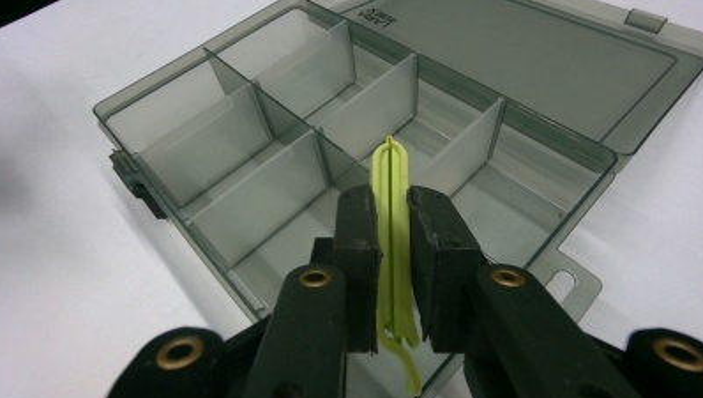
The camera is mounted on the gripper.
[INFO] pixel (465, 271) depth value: 3 in
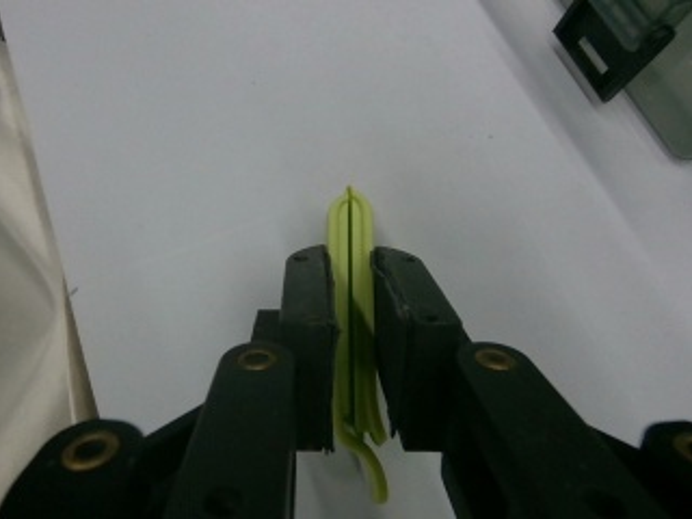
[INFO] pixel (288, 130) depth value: 5 in
